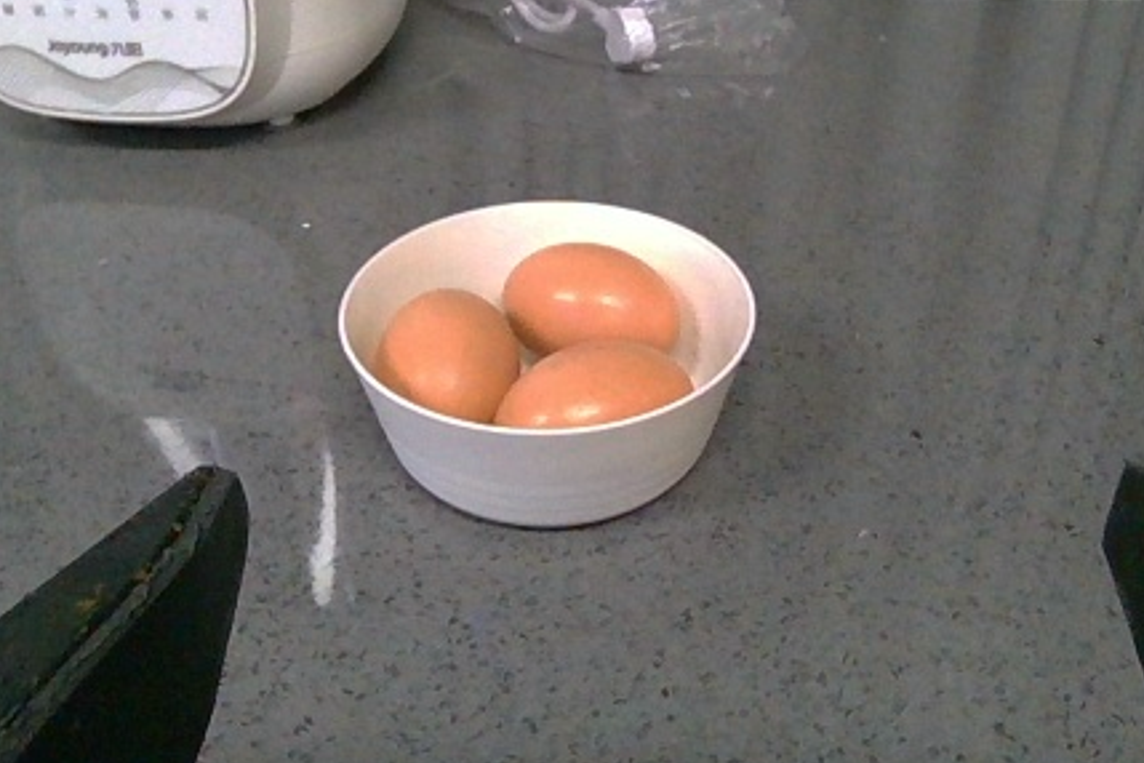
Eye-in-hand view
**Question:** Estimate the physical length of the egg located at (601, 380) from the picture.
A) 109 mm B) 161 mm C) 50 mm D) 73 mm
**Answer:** C

